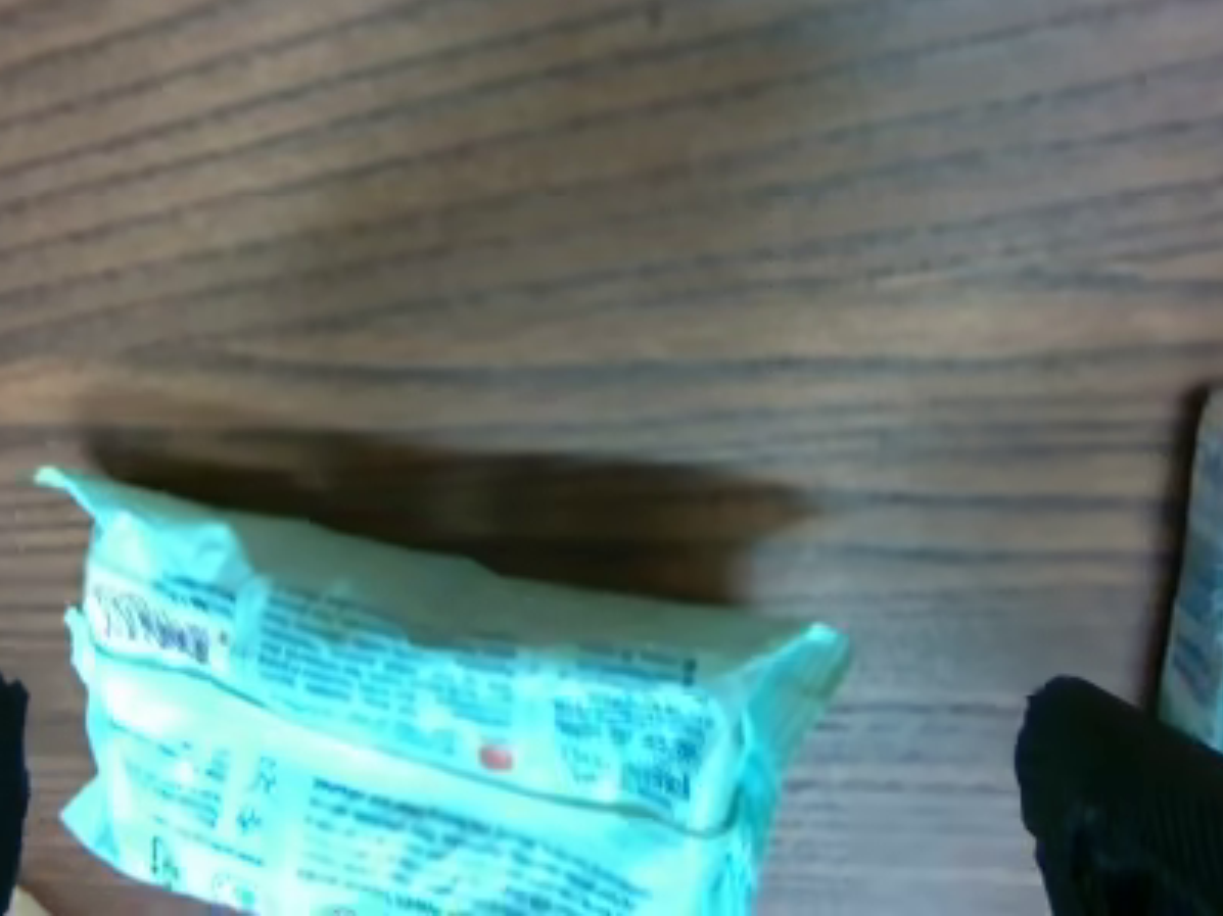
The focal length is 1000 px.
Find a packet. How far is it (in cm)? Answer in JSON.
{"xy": [409, 733], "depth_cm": 15.0}
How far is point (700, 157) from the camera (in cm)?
14.6
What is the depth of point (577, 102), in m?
0.146
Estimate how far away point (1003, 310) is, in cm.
14.6
